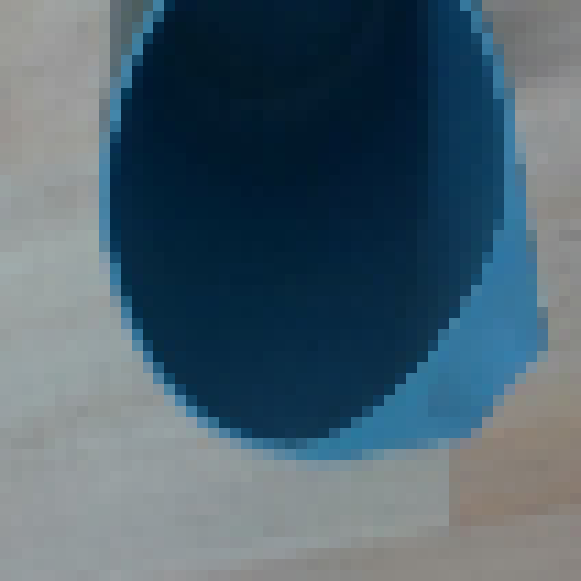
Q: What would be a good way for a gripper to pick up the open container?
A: Pinch its thin rim gently, with one finger inside the opening and one outside.
Q: From the viewpoint of this shot, is the point at x=542, y=202 under 0.82 m away? (Y/N)
A: Y
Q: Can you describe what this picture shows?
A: It is a blurry close-up looking into a blue, cup-like container with a dark interior, set on a pale surface that looks like wood.
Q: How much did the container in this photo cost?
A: I can't tell its price from a photo.
Q: How far away from the viewer does the blue cup at x=312, y=180 sit, in m?
A: 0.331
Q: Estimate how far the point at x=356, y=82 lies from the blue cup at x=312, y=180 in the physical scene. Report lengths in m.
A: 0.029
Q: Let me know the depth of the point at x=202, y=323. Report lengths in m.
A: 0.279
